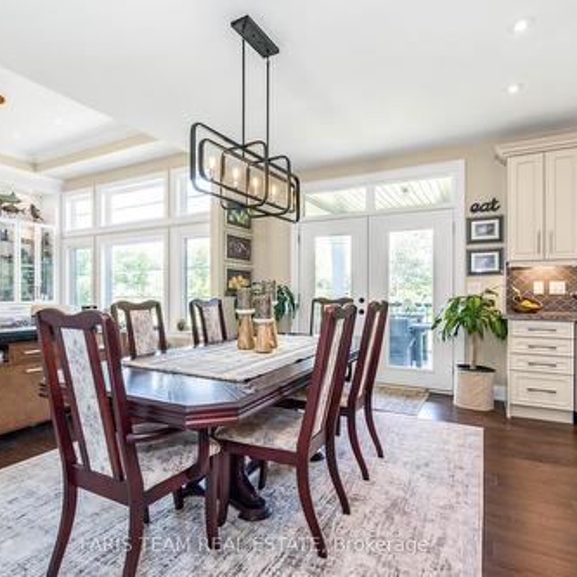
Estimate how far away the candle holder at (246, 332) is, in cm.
272.1
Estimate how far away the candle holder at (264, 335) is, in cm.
258.8
